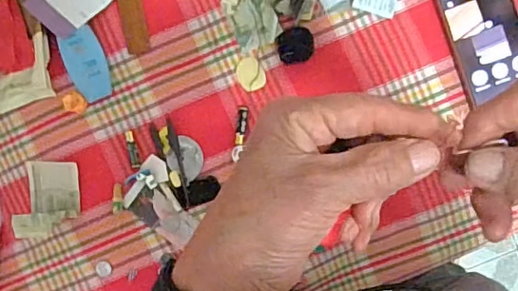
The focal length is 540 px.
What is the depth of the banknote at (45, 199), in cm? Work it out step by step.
Edges: (40, 161), (40, 239)
Physical span: about 8.8 cm
Span in pixels = 239 - 161 = 78 px
Distance = focal length * physical span / span in pixels = 540 * 8.8 / 78 = 60.9 cm
